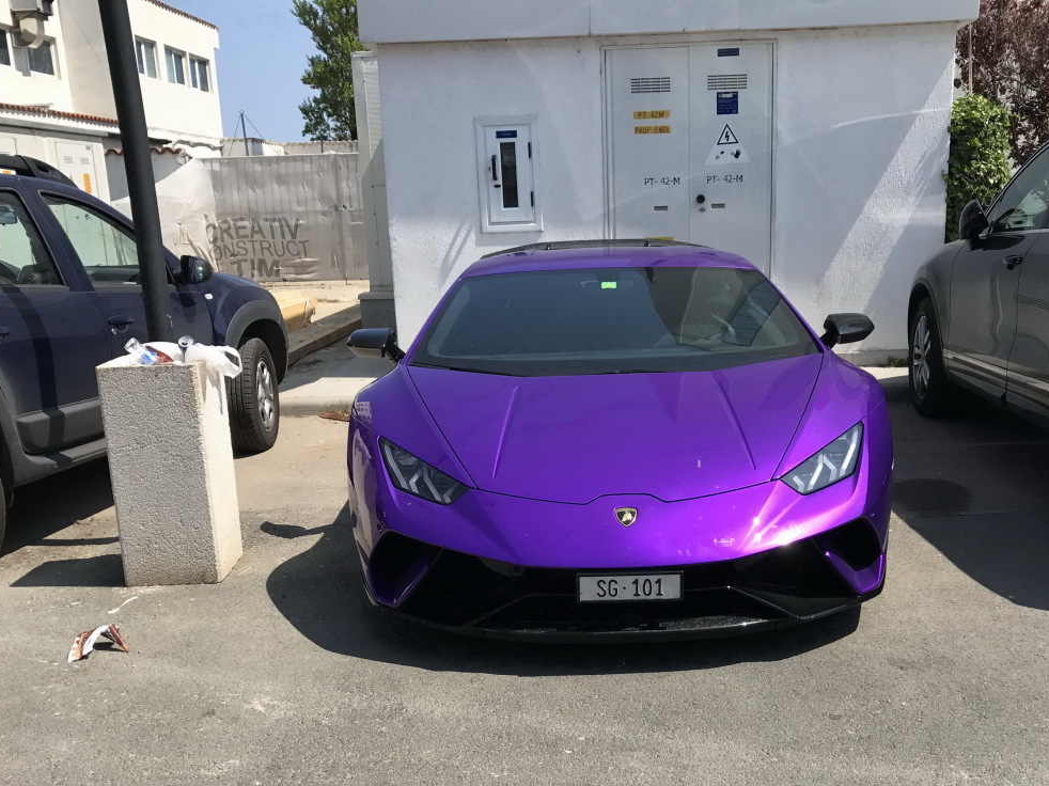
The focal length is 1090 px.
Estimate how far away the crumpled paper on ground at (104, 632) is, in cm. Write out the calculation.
Edges: (67, 659), (128, 647)
Physical size ≈ 23.7 cm
Apparent size = √((128 − 67)² + (659 − 647)²) = 62 px
Depth = focal length × physical size ÷ apparent size = 1090 × 23.7 ÷ 62 = 416.7 cm
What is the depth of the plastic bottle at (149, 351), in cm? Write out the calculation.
Edges: (124, 347), (173, 362)
Physical size ≈ 21.7 cm
Apparent size = √((173 − 124)² + (362 − 347)²) = 51 px
Depth = focal length × physical size ÷ apparent size = 1090 × 21.7 ÷ 51 = 463.8 cm
